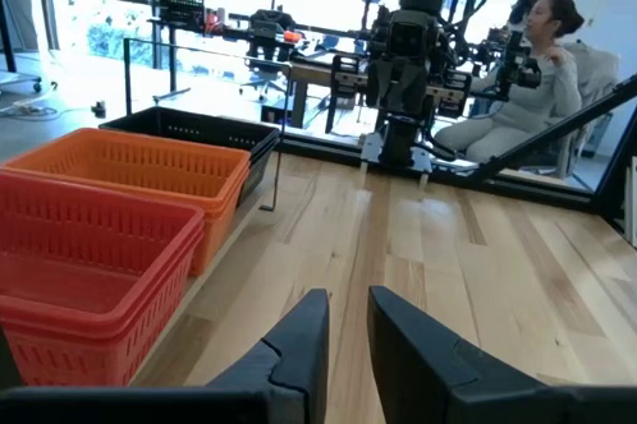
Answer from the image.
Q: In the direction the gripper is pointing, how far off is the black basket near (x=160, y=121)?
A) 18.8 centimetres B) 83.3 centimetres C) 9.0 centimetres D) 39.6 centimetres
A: D)
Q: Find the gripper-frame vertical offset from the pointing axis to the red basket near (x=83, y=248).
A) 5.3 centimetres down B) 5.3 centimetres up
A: A)
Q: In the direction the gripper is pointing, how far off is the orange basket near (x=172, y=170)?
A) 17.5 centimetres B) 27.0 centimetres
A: B)
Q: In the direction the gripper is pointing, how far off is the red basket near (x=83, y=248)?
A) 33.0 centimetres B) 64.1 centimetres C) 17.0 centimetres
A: C)
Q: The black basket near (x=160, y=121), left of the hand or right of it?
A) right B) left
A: B)
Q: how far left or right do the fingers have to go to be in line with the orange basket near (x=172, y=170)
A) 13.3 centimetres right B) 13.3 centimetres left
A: B)
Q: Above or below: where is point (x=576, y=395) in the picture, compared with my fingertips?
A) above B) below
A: B)
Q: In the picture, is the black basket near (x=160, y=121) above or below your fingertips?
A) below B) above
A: B)
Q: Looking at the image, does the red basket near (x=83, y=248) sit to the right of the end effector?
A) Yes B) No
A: B)
